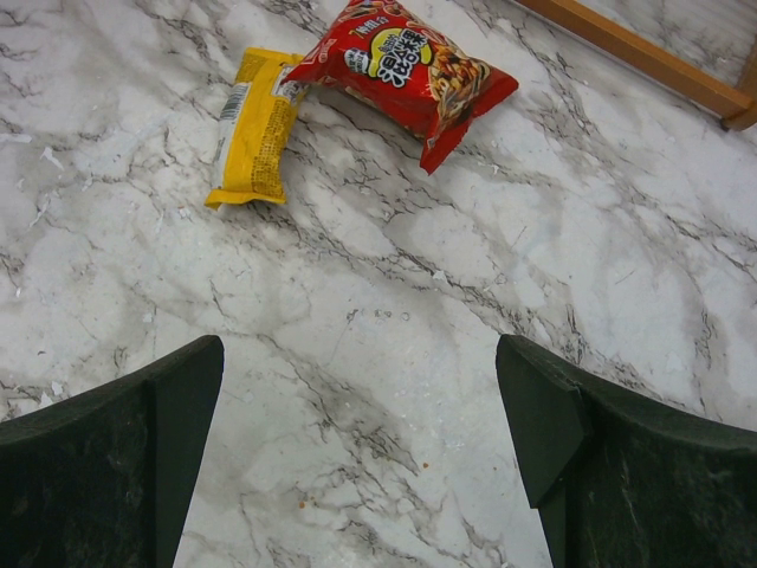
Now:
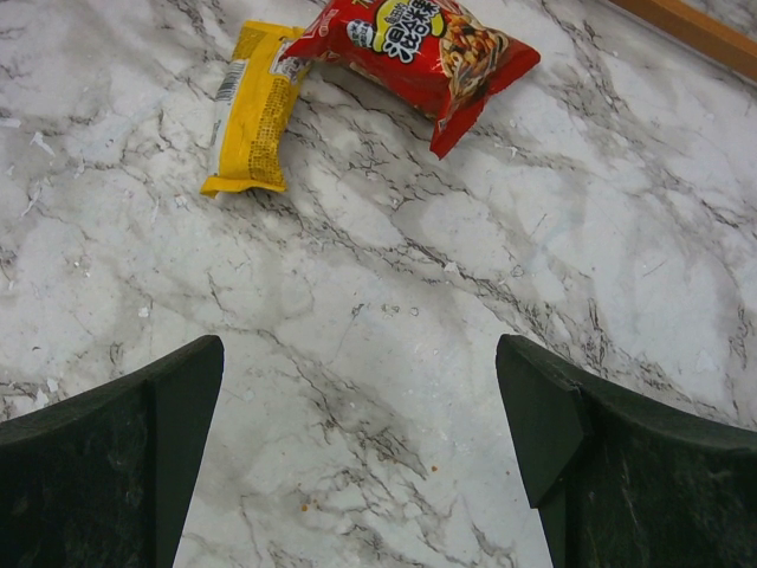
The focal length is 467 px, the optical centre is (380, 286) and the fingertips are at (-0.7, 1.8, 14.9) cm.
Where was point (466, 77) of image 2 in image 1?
[452, 101]
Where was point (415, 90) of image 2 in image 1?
[406, 112]
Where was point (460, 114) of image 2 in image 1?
[447, 134]
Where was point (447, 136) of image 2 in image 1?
[435, 154]
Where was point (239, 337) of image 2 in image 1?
[239, 341]
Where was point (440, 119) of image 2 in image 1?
[429, 138]
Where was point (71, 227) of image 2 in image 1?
[78, 237]
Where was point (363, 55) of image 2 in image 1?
[359, 79]
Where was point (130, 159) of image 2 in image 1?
[136, 173]
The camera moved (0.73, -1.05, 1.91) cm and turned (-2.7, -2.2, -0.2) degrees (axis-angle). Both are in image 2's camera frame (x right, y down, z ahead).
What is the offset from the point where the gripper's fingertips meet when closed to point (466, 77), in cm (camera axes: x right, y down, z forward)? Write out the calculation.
Match in image 1: (452, 101)
Lens distortion: small
With the camera's turn undone = (452, 101) rotated by (2.7, 2.2, 0.2) degrees = (473, 74)
Disparity in x = 473 - 466 = 7 px, too small to triangulate
Estimated depth ≈ 25.7 cm
Right of the camera = (x - centre x) * depth / focal length = (466 - 380) * 25.7 / 467 = 4.7 cm
Down from the camera = (y - centre y) * depth / focal length = (77 - 286) * 25.7 / 467 = -11.5 cm
Offset = (right, down, depth) - fingertips = (4.7, -11.5, 25.7) - (-0.7, 1.8, 14.9) = (5.4, -13.3, 10.8) cm
Between the fingers? no
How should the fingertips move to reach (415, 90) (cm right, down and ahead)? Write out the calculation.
Match in image 1: (406, 112)
Lens distortion: small
With the camera's turn undone = (406, 112) rotated by (2.7, 2.2, 0.2) degrees = (425, 86)
Disparity in x = 425 - 415 = 10 px
Pixels from centre = 425 - 380 = 45 px
Depth = (focal length * move right - pixels from centre * move ahead) / disparity = (467 * 0.73 - 45 * 1.91) / 10 = (340.91 - 85.95) / 10 = 254.96 / 10 = 25.5 cm
Right of the camera = (x - centre x) * depth / focal length = (415 - 380) * 25.5 / 467 = 1.9 cm
Down from the camera = (y - centre y) * depth / focal length = (90 - 286) * 25.5 / 467 = -10.7 cm
Offset = (right, down, depth) - fingertips = (1.9, -10.7, 25.5) - (-0.7, 1.8, 14.9) = (2.6, -12.5, 10.6) cm
Between the fingers? no
